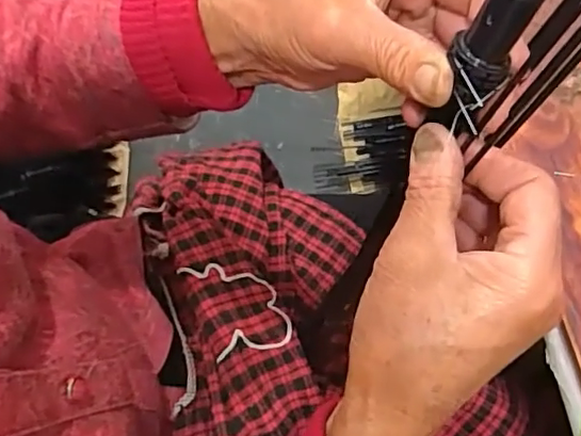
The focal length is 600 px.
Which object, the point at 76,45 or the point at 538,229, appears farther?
the point at 76,45

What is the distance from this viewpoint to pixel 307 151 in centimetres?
122.2

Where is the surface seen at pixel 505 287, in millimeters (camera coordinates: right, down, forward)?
(78, 25, 207)

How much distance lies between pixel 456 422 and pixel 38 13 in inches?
17.89

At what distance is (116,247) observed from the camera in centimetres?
48.0

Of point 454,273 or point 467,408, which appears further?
point 467,408

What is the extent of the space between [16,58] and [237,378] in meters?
0.244

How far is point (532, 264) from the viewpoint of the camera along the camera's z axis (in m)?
0.206

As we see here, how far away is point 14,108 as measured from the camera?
0.349 meters

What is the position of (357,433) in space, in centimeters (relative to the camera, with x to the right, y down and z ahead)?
(2.5, 8.0, 21.9)

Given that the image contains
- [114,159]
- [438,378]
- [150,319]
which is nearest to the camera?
[438,378]

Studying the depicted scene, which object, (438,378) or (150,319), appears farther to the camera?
(150,319)

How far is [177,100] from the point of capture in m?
0.330

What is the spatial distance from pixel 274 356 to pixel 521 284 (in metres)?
0.276

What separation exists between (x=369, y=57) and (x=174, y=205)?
30.6cm

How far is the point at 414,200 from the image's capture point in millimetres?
233

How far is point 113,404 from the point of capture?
12.12 inches

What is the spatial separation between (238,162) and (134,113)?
0.790 feet

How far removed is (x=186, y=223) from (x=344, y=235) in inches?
5.84

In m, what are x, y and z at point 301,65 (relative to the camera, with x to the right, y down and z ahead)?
(0.006, -0.067, 0.268)

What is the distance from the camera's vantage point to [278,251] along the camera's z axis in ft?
1.760

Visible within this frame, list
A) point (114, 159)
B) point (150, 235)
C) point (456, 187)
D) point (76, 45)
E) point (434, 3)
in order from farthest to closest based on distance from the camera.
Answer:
point (114, 159), point (150, 235), point (76, 45), point (434, 3), point (456, 187)

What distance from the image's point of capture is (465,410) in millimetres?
545
